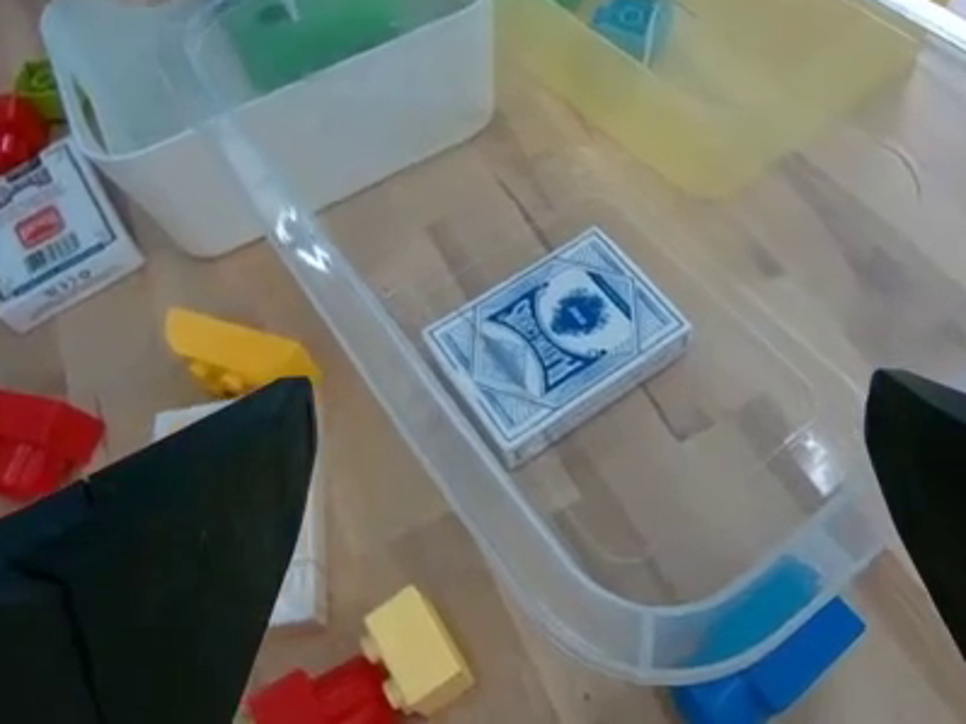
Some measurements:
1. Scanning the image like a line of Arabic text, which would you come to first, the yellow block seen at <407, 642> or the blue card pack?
the blue card pack
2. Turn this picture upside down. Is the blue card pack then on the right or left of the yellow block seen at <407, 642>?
left
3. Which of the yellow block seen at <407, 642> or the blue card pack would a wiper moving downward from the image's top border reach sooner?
the blue card pack
